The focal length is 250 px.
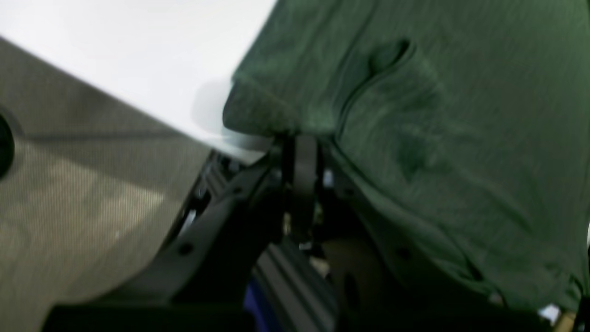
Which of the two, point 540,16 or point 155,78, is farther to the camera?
point 540,16

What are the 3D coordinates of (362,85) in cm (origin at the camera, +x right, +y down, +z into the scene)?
(3.9, -5.1, 15.5)

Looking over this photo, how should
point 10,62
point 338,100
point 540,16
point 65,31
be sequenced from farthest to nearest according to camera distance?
point 10,62, point 540,16, point 338,100, point 65,31

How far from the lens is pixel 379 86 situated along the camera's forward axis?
15.8 cm

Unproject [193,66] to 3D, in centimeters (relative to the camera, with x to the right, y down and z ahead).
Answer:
(-5.1, -4.9, 12.0)

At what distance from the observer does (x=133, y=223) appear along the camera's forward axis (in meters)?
0.782

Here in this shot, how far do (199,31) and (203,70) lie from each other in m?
0.018

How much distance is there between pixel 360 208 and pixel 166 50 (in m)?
0.110

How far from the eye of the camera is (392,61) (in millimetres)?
166

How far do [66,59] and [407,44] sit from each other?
0.186m

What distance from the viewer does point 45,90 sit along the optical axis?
61.6cm

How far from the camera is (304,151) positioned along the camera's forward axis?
0.099m

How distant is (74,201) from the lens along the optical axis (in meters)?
0.703

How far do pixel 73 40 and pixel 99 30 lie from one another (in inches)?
0.42

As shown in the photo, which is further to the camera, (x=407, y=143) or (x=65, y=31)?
(x=407, y=143)

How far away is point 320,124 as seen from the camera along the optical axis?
0.144 metres

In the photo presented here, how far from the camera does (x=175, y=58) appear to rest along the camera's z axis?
0.116 metres

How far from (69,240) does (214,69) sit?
2.956 feet

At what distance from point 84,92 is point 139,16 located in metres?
0.747

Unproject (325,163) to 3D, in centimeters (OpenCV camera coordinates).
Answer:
(1.0, -0.2, 9.8)

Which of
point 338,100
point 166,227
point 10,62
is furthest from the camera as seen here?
point 166,227

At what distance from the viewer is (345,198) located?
83 mm

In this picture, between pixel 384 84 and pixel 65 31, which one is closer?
pixel 65 31
